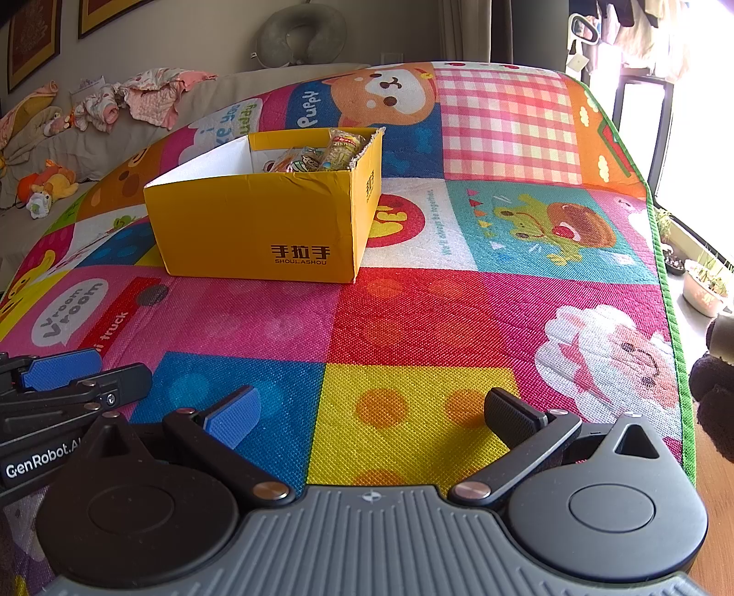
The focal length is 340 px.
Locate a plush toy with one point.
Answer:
[50, 181]

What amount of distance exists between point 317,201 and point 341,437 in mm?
131

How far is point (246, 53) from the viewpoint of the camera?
36.79 inches

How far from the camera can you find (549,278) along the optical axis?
0.808 ft

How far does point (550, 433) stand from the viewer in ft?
0.247

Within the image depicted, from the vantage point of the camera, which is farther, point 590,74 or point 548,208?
point 590,74

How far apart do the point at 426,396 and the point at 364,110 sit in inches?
14.48

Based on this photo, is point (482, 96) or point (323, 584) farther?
point (482, 96)

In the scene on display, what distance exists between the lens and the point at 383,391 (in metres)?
0.163

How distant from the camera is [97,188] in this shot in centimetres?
41.5

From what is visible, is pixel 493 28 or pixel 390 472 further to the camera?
pixel 493 28

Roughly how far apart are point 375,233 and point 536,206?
195mm

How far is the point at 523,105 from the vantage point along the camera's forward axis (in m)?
0.367

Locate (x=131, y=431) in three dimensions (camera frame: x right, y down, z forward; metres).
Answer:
(-0.062, 0.031, 0.068)

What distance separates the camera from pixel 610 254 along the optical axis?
28.1 cm

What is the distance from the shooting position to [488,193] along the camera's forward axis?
363mm

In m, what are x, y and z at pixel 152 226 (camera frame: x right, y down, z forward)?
(-0.162, -0.063, 0.212)

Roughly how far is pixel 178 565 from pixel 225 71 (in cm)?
141.8
